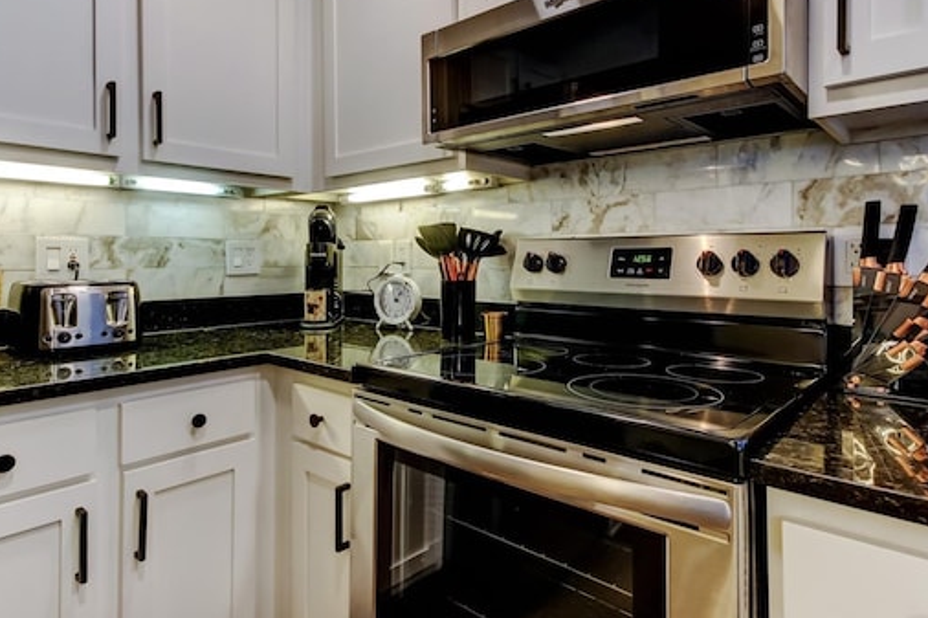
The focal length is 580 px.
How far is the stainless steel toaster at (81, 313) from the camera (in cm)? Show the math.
Opposite edges: (8, 318), (139, 315)
True span ≈ 33.6 cm
Span in the image = √((139 - 8)² + (318 - 315)²) = 131 px
Depth = focal length × true span / span in the image = 580 × 33.6 / 131 = 148.8 cm
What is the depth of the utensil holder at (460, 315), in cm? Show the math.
Opposite edges: (459, 280), (458, 342)
True span ≈ 17.8 cm
Span in the image = √((459 - 458)² + (342 - 280)²) = 62 px
Depth = focal length × true span / span in the image = 580 × 17.8 / 62 = 166.5 cm
